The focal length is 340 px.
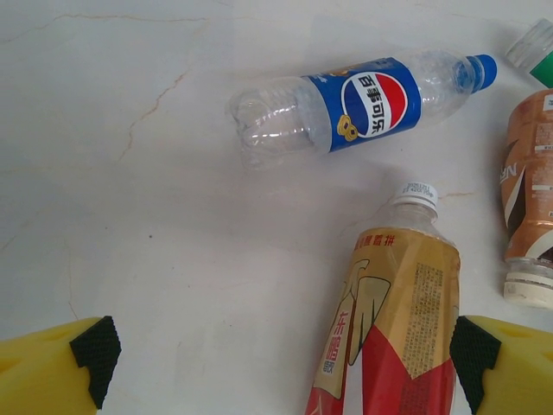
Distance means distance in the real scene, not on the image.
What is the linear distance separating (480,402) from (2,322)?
0.263 m

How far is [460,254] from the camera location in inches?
10.52

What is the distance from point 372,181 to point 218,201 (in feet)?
0.415

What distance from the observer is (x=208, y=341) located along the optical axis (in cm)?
22.5

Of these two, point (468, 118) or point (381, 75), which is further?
point (468, 118)

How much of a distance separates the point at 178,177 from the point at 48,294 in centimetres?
11.7

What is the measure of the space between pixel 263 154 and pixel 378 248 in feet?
0.332

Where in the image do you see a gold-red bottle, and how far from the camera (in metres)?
[389,328], 0.178 metres

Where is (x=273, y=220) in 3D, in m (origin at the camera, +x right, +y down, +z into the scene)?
(-0.003, 0.010, 0.259)

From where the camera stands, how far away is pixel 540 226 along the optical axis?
24.1cm

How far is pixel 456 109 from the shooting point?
12.08 inches

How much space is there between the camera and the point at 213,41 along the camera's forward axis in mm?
311

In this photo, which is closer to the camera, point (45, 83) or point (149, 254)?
point (149, 254)

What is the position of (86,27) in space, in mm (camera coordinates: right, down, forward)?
(-170, -161, 300)

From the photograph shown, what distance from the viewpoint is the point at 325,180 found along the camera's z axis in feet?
0.903

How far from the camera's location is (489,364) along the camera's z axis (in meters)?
0.077

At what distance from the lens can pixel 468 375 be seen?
0.085 meters

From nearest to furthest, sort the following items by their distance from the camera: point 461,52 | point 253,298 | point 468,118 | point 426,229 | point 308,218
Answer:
point 426,229 < point 253,298 < point 308,218 < point 468,118 < point 461,52
